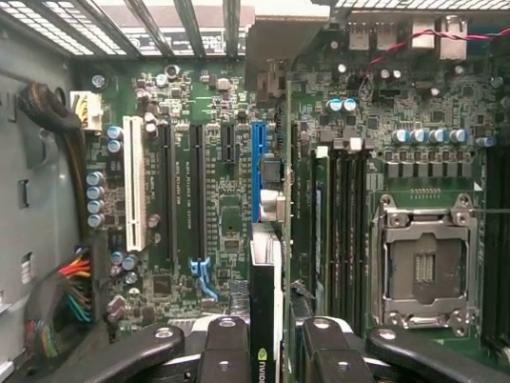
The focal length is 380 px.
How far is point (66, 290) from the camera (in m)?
0.20
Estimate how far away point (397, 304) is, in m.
0.26
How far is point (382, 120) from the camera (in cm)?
25.5
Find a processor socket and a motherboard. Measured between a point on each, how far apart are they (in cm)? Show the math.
Processor socket: at (425, 263), depth ≈ 26.1 cm
Motherboard: at (204, 221), depth ≈ 24.8 cm
Offset across the image ≈ 15.7 cm
Depth offset = 26.1 - 24.8 = 1.3 cm
Distance = √(offset across the image² + depth offset²) = √(15.7² + 1.3²) = 15.8 cm
